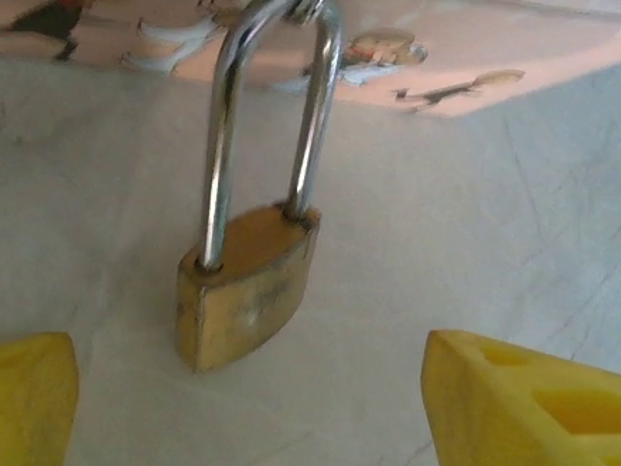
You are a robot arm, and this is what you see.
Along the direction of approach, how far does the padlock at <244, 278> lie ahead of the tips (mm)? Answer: 8 millimetres
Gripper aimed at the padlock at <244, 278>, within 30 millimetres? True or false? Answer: true
